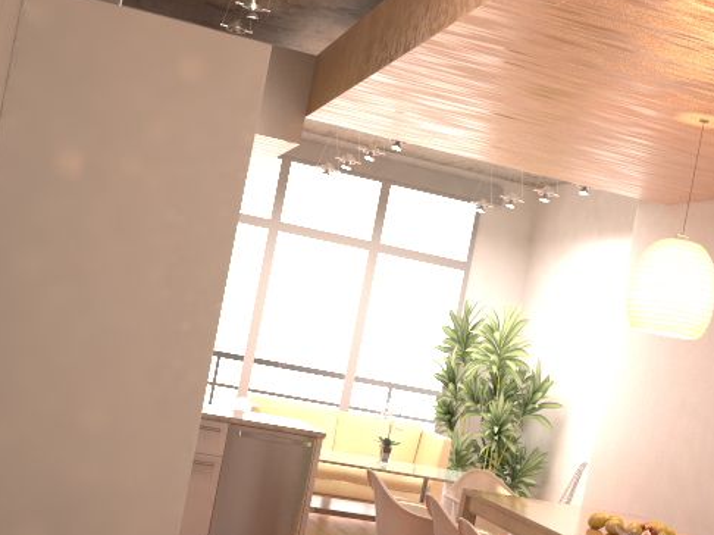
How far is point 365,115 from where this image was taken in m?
7.82

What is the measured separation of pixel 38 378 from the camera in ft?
12.6

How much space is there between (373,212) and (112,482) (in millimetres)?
9220

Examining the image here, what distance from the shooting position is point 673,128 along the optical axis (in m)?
6.43

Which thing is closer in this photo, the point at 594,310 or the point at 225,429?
the point at 225,429

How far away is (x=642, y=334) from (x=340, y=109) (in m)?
2.71

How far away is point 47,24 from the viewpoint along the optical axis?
386 cm

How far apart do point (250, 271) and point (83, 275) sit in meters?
8.82

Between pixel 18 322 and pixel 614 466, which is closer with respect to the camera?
pixel 18 322

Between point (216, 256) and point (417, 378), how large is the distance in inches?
363

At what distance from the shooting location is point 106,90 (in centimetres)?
390

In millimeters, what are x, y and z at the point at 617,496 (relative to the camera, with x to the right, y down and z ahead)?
(1782, 1563, 8699)

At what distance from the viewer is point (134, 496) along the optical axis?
3.89m

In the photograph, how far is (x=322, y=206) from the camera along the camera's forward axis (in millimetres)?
12857

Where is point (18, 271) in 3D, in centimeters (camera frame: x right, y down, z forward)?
(-97, 1, 383)

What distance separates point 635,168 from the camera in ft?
25.4

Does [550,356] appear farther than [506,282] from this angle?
No

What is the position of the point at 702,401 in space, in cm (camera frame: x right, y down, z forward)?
(214, 83, 785)

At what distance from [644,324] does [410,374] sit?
719 cm

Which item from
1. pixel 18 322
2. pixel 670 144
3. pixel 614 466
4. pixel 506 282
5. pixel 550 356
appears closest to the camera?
pixel 18 322

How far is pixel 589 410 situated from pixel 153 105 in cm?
784

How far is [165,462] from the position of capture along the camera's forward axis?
12.8ft

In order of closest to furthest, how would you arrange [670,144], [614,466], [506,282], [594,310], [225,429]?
[670,144] → [225,429] → [614,466] → [594,310] → [506,282]
